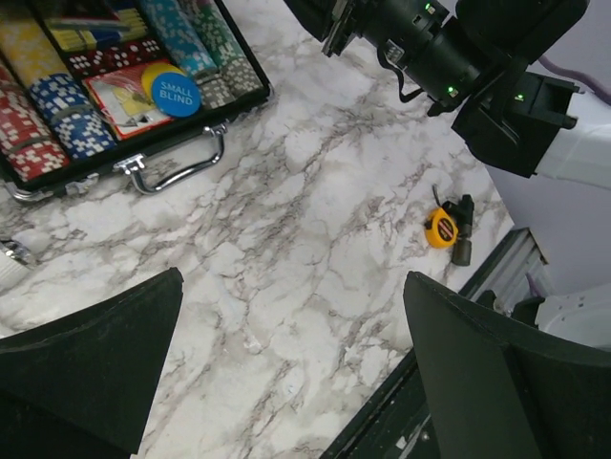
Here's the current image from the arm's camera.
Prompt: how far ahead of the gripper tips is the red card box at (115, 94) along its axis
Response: Still 260 mm.

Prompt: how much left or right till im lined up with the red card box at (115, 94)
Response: Maybe 184 mm to the left.

